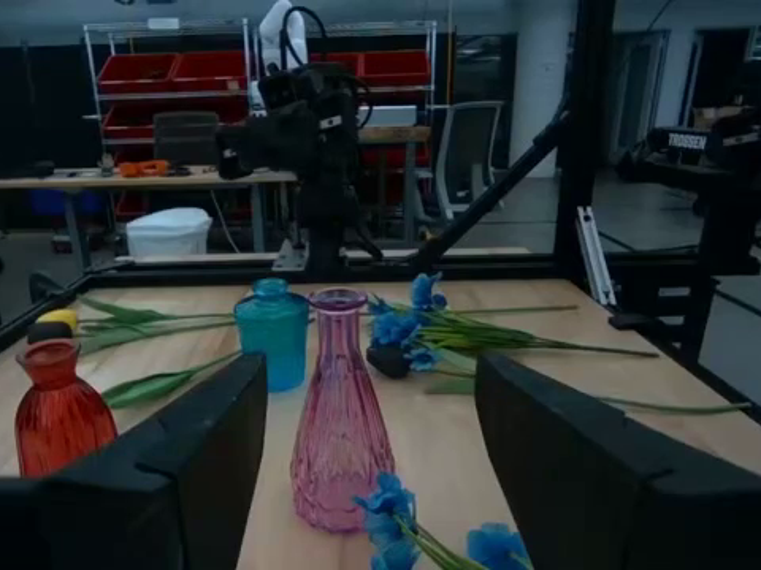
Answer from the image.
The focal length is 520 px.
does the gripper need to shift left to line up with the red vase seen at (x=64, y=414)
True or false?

true

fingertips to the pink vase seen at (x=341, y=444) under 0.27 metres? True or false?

true

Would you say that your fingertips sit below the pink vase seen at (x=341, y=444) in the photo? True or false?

false

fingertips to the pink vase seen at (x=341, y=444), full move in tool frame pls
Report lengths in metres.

left by 0.006, down by 0.140, forward by 0.165

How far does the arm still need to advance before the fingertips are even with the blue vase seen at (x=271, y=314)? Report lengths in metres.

0.329

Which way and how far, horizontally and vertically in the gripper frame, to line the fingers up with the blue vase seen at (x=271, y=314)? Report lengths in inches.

left by 2.6, down by 4.8

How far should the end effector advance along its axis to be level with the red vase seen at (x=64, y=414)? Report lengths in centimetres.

18.3

